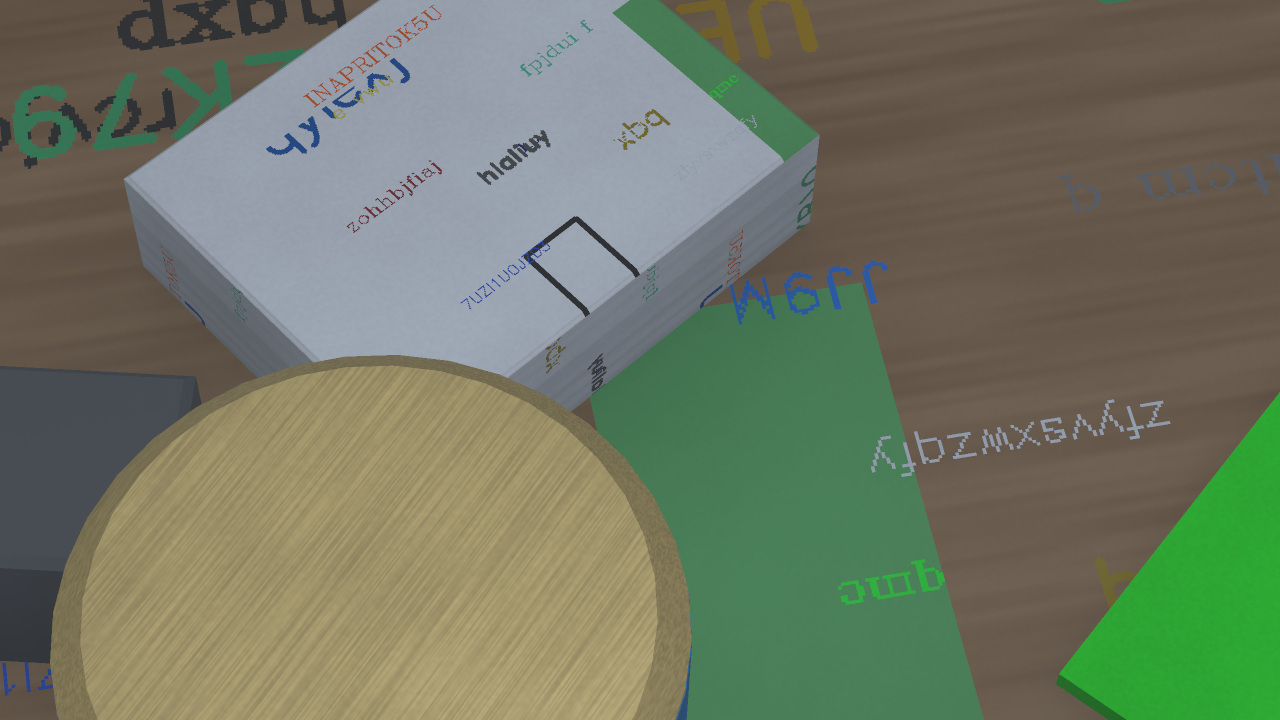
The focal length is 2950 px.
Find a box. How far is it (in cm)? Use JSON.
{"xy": [478, 191], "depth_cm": 47.0}
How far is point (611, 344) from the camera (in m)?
0.473
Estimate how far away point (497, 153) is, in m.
0.474
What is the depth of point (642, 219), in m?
0.468
